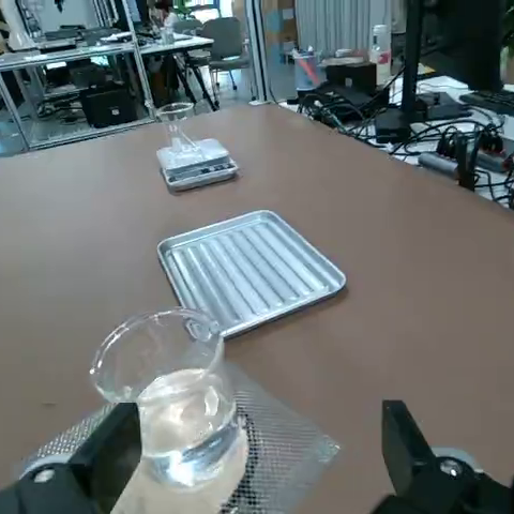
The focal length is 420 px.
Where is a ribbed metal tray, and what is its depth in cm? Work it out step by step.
Pixel: (246, 270)
Edge pixels: (178, 296), (308, 243)
Size in the image = sqrt((308 - 178)**2 + (296 - 243)**2) = 140 px
Real size ~ 19.7 cm
Distance from the camera = focal length * real size / size in the image = 420 * 19.7 / 140 = 59.1 cm
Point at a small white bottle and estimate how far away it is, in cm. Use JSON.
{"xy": [379, 48], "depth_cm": 139.5}
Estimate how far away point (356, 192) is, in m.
0.759
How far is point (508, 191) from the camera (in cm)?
71.3
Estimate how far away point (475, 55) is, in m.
0.943
